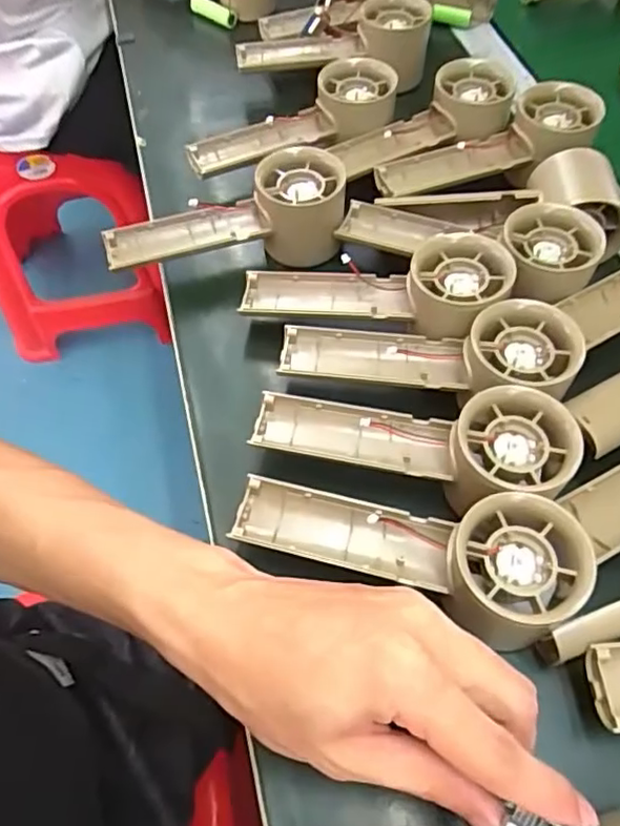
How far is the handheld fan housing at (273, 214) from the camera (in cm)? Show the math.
Opposite edges: (105, 231), (338, 228)
Actual size: about 15.5 cm
Size in pixels = sqrt((338 - 105)^2 + (231 - 228)^2) = 233 px
Focal length: about 640 px
Distance = focal length * actual size / size in pixels = 640 * 15.5 / 233 = 42.6 cm
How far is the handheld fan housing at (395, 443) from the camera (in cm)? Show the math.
Opposite edges: (248, 443), (582, 434)
Actual size: about 16.8 cm
Size in pixels = sqrt((582 - 248)^2 + (443 - 434)^2) = 334 px
Distance = focal length * actual size / size in pixels = 640 * 16.8 / 334 = 32.2 cm
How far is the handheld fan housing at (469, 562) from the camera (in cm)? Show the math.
Opposite edges: (251, 476), (576, 613)
Actual size: about 16.1 cm
Size in pixels = sqrt((576 - 251)^2 + (613 - 476)^2) = 353 px
Distance = focal length * actual size / size in pixels = 640 * 16.1 / 353 = 29.2 cm
